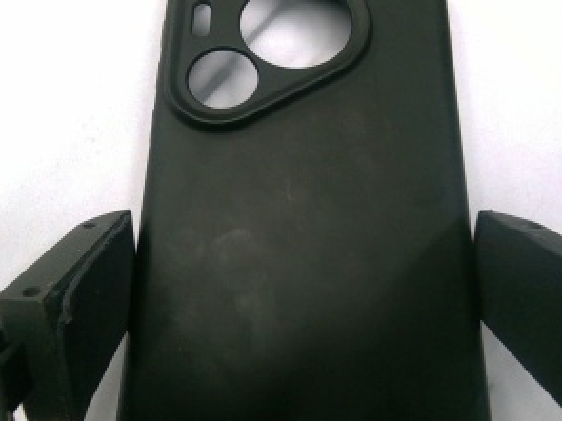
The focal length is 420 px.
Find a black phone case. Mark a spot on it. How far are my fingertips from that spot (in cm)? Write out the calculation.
Where the fingertips would meet: at (296, 236), depth ≈ 11.2 cm
Black phone case: at (305, 355), depth ≈ 8.2 cm
Ahead = object depth − fingertip depth = 8.2 − 11.2 = -3.0 cm
Right of the fingertips ≈ -0.1 cm
Down from the fingertips ≈ 2.3 cm
Total distance = √(ahead² + right² + down²) = √((-3.0)² + (-0.1)² + 2.3²) = 3.8 cm
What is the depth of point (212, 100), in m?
0.109
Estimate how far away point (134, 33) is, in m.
0.123
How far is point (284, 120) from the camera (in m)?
0.098
